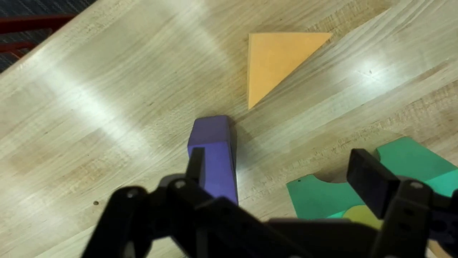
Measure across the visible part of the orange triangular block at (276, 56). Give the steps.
Actual span ~ 4.9 cm
Endpoints: (256, 33), (291, 72)
Apparent span = sqrt((291 - 256)**2 + (72 - 33)**2) = 52 px
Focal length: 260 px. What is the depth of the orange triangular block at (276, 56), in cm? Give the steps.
Depth = focal length * actual span / apparent span = 260 * 4.9 / 52 = 24.5 cm
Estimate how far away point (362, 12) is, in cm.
26.6
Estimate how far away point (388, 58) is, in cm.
28.3
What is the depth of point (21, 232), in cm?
36.9
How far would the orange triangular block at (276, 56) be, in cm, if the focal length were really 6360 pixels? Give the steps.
Depth = focal length * actual span / apparent span = 6360 * 4.9 / 52 = 599.3 cm
